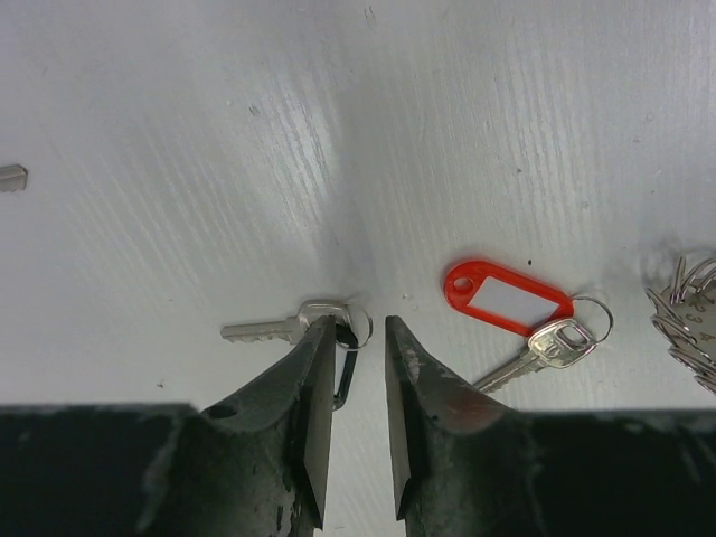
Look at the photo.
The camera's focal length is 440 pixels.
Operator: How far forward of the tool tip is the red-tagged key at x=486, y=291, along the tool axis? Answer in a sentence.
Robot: Measured along the approach axis, the fingertips are short of the red-tagged key at x=486, y=291 by 0.4 in.
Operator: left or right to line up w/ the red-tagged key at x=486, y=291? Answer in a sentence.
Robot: With respect to the fingers, the red-tagged key at x=486, y=291 is located on the right.
